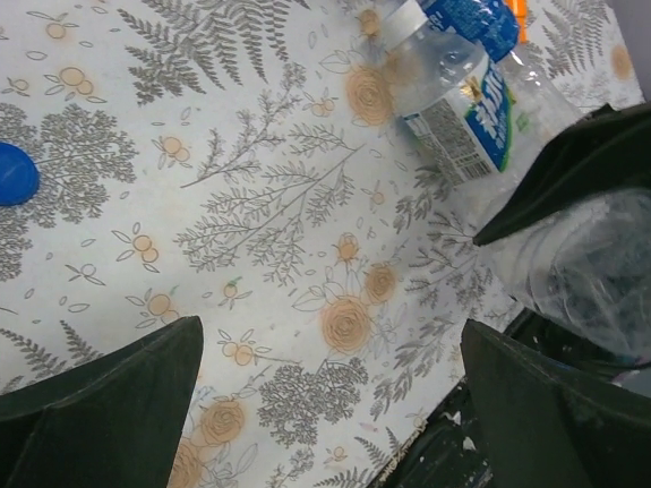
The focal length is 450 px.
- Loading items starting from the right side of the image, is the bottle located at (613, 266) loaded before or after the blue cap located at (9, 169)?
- Before
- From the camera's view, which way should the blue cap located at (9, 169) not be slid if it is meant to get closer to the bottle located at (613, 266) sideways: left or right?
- Left
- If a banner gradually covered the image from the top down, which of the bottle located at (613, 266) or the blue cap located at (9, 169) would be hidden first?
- The blue cap
